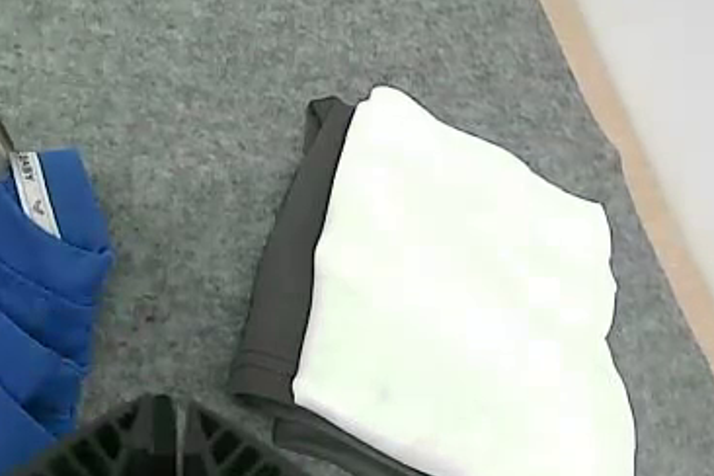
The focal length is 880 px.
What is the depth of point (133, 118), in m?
0.40
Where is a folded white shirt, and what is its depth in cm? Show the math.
Location: (461, 305)
Edge pixels: (317, 259), (605, 336)
Span in the image = sqrt((605 - 317)**2 + (336 - 259)**2) = 298 px
Real span ~ 13.7 cm
Depth = focal length * real span / span in the image = 880 * 13.7 / 298 = 40.5 cm
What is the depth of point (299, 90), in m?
0.45
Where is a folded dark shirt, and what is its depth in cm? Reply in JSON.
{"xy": [277, 277], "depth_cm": 37.4}
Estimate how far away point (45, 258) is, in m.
0.32
